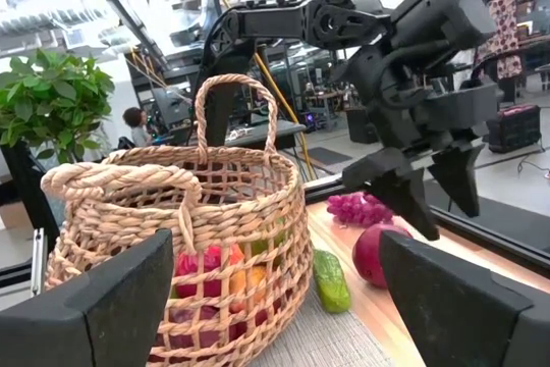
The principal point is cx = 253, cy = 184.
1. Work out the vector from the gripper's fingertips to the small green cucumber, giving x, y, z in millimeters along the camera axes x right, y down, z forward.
[89, 99, 295]
